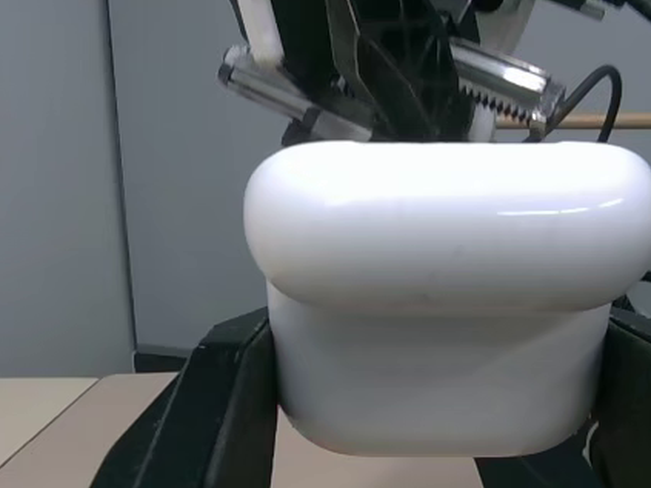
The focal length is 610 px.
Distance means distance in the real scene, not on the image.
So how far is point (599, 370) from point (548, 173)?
My estimate is 3.3 centimeters.
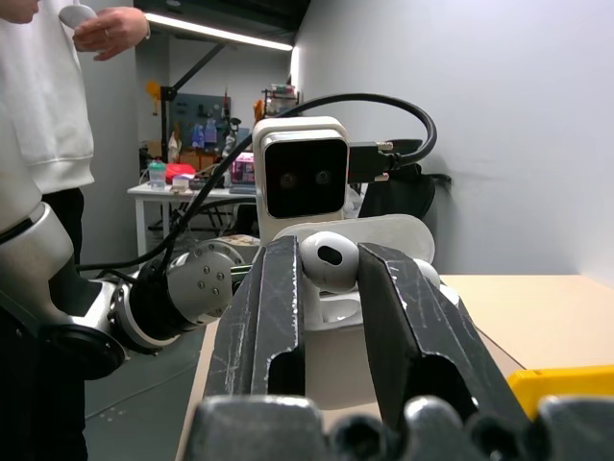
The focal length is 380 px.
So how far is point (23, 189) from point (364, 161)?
My estimate is 23.2 centimeters.
